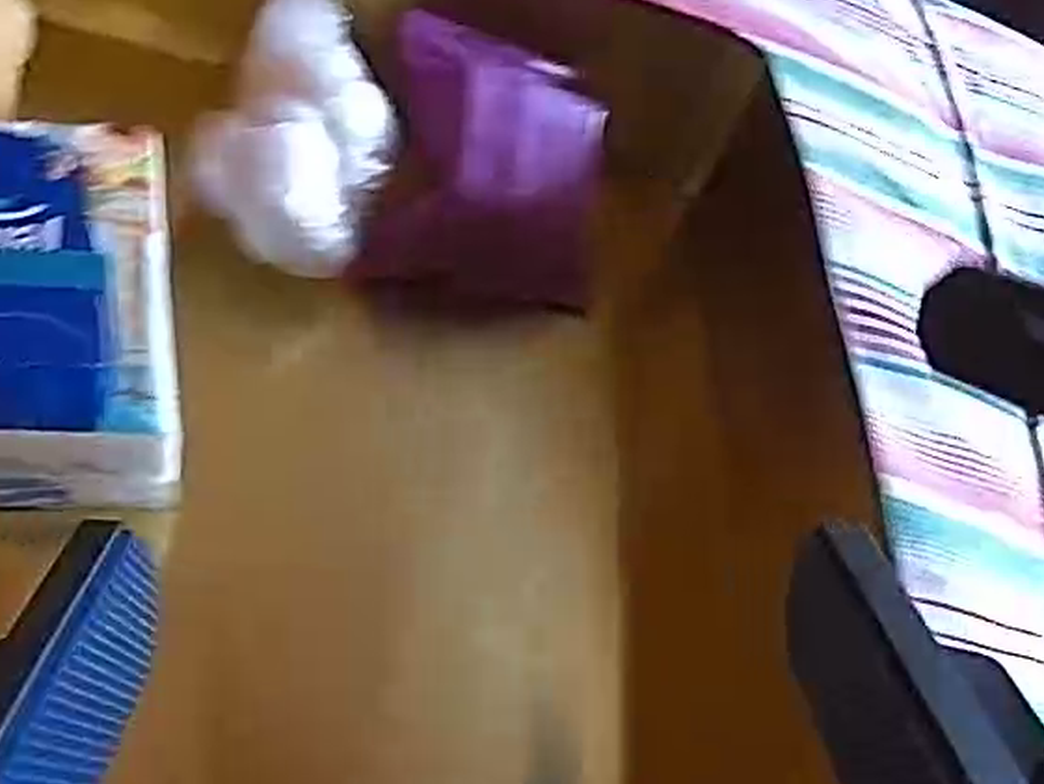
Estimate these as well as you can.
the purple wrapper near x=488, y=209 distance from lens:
245 millimetres
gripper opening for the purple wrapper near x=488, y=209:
43 millimetres
